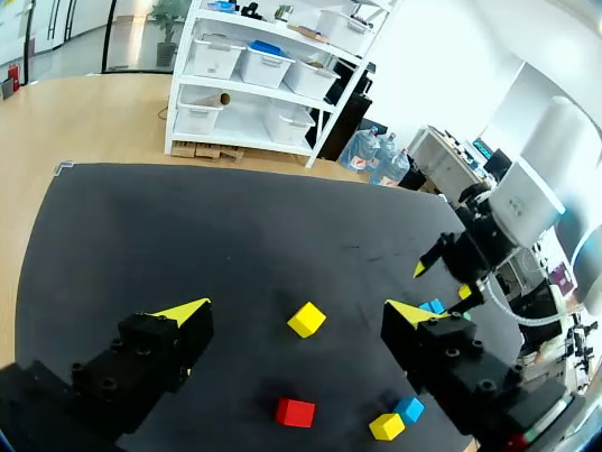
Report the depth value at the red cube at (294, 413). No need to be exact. Somewhere near 19 cm.
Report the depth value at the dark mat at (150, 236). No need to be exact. Somewhere near 27 cm.
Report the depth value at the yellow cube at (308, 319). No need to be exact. Somewhere near 27 cm.
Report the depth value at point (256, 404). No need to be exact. Somewhere near 20 cm.
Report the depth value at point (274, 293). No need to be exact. Somewhere near 30 cm.
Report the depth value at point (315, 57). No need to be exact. Somewhere near 153 cm.
